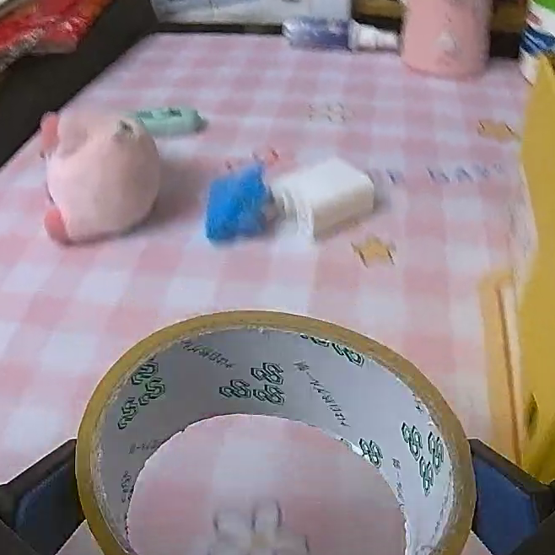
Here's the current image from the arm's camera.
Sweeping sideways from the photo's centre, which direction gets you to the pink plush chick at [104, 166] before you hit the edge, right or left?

Left

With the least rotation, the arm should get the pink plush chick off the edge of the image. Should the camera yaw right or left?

Right

